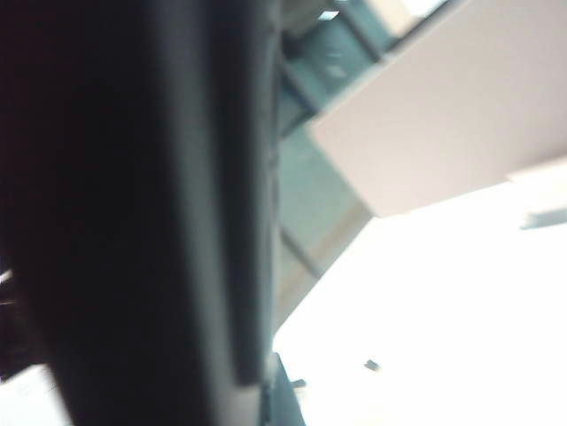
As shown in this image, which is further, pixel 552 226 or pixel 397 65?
pixel 397 65

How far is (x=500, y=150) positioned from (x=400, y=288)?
300 millimetres

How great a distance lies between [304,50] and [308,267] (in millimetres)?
2150

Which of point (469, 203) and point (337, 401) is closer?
point (337, 401)

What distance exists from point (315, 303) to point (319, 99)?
3.333 m

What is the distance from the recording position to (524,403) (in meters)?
0.392

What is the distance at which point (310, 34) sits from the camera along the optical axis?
13.263 ft

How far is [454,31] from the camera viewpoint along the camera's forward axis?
0.599 meters

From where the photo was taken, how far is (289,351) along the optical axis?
875 millimetres

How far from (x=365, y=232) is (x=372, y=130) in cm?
38.4

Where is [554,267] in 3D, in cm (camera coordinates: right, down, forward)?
(33.9, 7.1, 51.7)

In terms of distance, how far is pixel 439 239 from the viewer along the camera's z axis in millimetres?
801

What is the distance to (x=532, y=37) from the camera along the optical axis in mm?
542

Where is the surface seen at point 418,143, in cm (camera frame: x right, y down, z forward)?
(25.7, -13.5, 79.9)

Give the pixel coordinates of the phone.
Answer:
(134, 213)

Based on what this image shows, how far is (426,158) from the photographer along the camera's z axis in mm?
815

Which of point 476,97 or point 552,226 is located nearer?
point 552,226

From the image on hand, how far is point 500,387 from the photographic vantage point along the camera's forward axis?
427 mm
